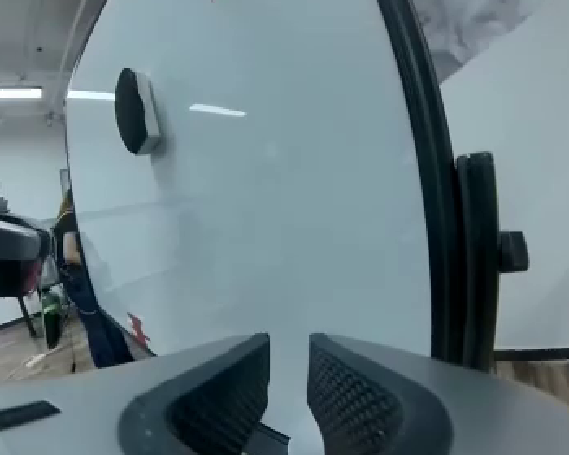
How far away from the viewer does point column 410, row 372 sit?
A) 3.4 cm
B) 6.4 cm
B
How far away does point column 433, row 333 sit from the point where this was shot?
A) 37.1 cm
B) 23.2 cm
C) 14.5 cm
C
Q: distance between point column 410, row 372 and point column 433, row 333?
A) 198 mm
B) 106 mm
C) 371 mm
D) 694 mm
B
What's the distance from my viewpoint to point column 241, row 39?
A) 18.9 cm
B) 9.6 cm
A
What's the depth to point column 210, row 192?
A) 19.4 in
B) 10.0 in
B
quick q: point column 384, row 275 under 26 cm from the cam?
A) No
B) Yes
B
